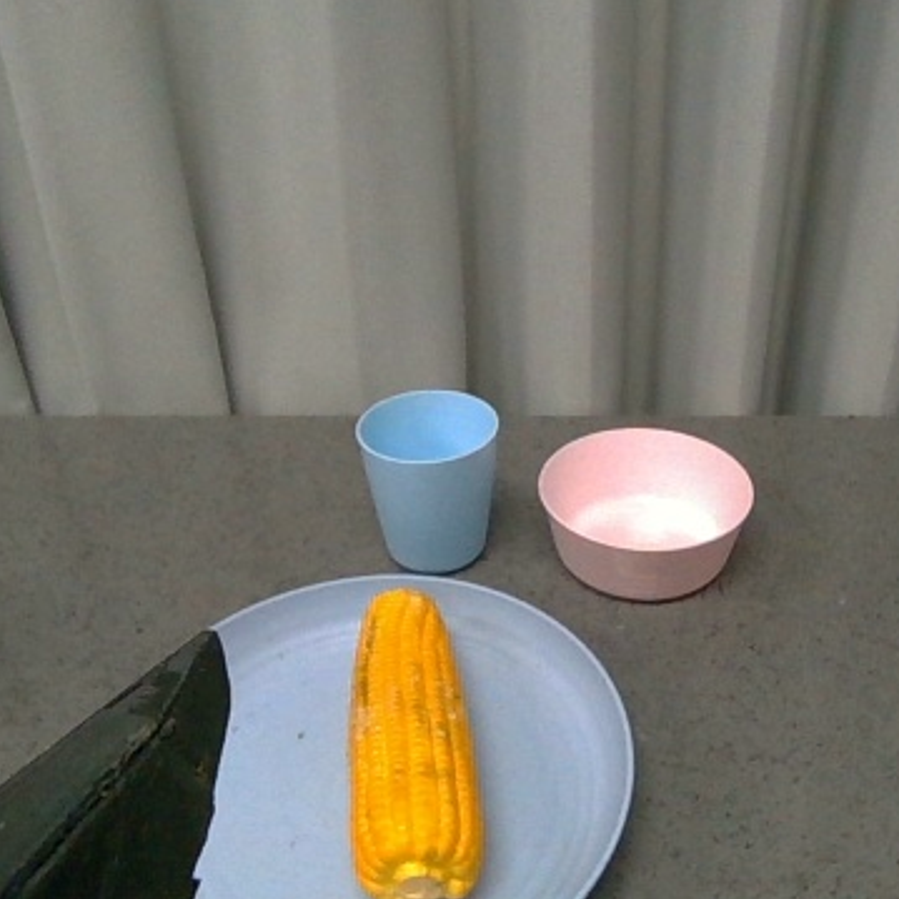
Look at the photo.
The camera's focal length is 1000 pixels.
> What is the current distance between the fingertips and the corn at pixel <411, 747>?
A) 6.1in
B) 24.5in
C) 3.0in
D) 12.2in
D
